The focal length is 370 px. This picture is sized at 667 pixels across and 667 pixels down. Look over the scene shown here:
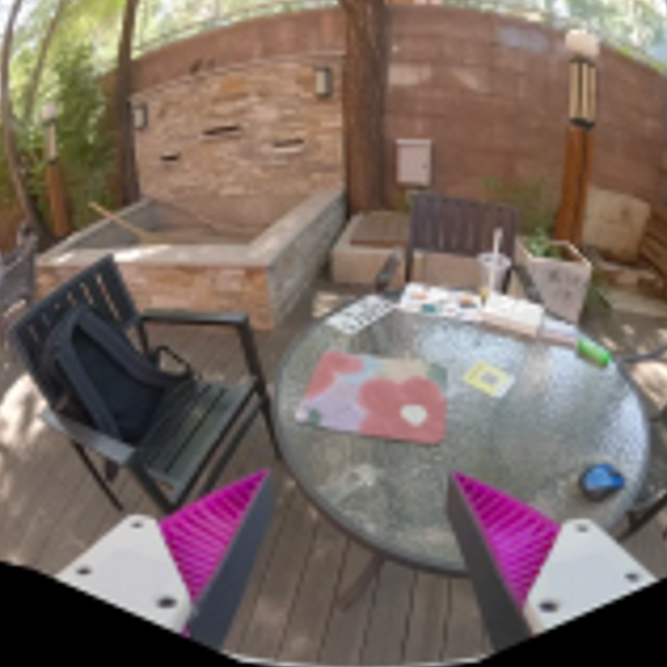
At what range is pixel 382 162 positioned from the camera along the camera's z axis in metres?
3.299

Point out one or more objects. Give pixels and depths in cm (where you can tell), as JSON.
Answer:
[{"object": "round glass table", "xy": [424, 496]}, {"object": "low stone wall", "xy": [225, 251], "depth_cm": 212.4}, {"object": "black chair", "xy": [192, 436], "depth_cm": 100.0}, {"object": "red mat", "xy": [377, 403], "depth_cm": 65.3}, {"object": "brick wall", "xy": [479, 103], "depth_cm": 279.9}]

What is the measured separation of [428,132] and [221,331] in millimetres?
2637

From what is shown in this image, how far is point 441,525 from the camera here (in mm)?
444

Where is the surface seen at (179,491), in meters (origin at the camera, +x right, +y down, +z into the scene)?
(-0.398, 0.397, 0.818)

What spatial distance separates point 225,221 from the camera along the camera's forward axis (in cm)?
382.7

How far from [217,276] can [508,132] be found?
2948mm

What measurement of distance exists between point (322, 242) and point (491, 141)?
1.956 m

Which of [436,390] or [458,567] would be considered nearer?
[458,567]

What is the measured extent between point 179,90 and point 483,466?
4219mm

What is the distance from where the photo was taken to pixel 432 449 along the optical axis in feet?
1.827

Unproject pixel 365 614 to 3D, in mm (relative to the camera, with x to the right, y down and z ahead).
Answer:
(80, 863, 888)

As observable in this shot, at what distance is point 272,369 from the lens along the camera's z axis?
6.271ft

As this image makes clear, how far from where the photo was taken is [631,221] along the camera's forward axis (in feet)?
8.952

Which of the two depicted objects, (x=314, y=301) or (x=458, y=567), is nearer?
(x=458, y=567)

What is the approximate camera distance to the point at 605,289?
2.557 m

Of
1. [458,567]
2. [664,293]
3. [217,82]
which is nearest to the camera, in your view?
[458,567]

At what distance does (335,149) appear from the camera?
3193mm
